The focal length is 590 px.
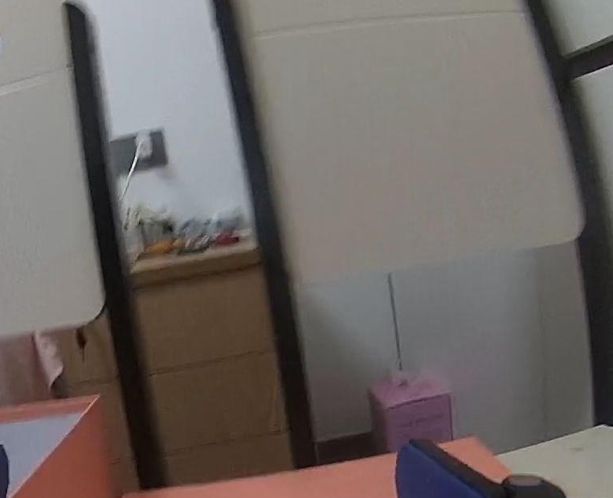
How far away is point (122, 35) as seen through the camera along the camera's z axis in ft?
4.306

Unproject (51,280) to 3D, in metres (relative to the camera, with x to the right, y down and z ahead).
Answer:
(-0.219, 0.026, 0.484)

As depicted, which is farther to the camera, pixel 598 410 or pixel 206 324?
pixel 206 324

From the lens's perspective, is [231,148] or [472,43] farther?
[231,148]

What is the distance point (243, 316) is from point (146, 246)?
0.389m

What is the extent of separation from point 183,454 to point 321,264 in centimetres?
58.4

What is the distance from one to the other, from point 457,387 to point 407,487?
3.369 ft

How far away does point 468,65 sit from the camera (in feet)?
1.757

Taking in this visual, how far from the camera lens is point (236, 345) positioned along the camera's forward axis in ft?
3.116

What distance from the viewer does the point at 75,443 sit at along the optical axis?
1.226ft

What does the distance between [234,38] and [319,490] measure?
1.253 ft

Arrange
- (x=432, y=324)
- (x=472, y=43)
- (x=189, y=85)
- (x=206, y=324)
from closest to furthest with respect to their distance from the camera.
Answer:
1. (x=472, y=43)
2. (x=206, y=324)
3. (x=432, y=324)
4. (x=189, y=85)

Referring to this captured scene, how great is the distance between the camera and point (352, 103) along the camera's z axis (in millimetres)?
518

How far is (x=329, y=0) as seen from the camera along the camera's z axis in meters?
0.526

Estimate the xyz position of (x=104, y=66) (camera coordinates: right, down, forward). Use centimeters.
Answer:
(-45.7, -43.7, 130.6)

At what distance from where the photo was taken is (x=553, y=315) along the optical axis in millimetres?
700

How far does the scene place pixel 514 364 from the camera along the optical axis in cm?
82.9

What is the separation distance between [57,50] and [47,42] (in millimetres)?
14

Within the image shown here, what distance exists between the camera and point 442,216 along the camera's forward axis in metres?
0.519

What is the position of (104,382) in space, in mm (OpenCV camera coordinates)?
(-321, 213, 904)

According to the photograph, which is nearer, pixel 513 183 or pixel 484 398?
pixel 513 183

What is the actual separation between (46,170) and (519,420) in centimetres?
71.5

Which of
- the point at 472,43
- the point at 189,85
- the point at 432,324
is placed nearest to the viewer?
the point at 472,43
